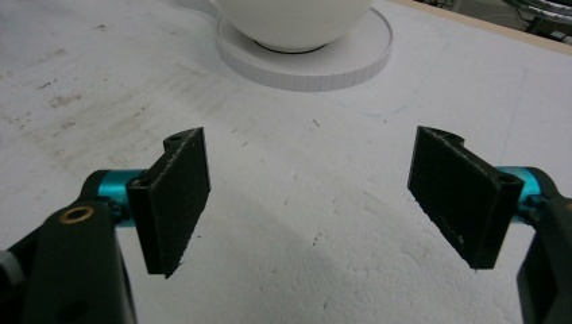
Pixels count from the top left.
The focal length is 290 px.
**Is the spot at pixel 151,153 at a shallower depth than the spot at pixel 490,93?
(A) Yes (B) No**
(A) Yes

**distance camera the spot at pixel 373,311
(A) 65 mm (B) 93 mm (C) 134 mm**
(C) 134 mm

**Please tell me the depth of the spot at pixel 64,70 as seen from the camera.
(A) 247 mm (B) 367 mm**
(A) 247 mm

